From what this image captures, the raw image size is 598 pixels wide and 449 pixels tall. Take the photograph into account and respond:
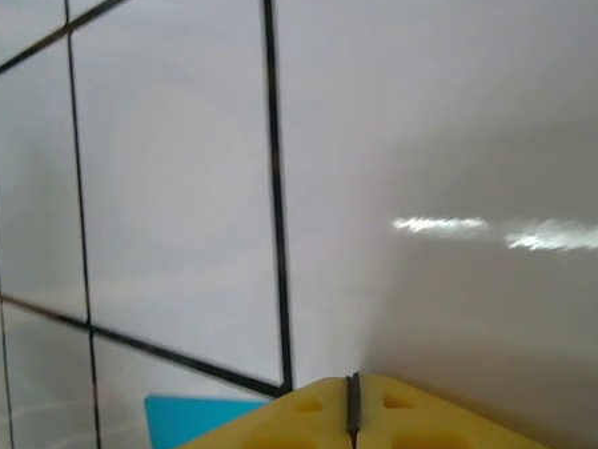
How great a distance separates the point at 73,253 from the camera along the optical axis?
0.189 m

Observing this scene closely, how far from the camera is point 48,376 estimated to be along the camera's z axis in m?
0.219

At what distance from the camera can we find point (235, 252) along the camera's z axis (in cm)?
12.2

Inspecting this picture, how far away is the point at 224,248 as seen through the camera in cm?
12.4

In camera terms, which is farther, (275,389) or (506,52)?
(275,389)

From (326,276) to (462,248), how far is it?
3.0 cm

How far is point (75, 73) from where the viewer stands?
0.176m

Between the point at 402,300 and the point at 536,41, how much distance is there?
45 millimetres

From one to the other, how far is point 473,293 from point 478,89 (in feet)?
0.101

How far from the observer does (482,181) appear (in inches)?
2.99

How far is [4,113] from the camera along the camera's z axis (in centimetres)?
23.1

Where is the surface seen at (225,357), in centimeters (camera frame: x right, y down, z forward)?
(-1.7, 3.2, 12.8)

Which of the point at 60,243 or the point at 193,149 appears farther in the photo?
the point at 60,243

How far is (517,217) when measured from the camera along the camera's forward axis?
0.073 m

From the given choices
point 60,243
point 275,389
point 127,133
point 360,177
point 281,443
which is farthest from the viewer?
point 60,243

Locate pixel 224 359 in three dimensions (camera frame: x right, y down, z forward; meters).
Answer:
(-0.018, 0.032, 0.128)

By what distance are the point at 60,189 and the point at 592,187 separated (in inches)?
6.96

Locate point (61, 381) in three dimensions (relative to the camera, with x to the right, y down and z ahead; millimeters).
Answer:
(-90, 60, 208)

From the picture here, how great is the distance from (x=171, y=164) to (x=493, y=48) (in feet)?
0.293

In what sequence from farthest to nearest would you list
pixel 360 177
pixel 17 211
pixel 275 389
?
pixel 17 211, pixel 275 389, pixel 360 177

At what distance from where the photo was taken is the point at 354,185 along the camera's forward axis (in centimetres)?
9.4
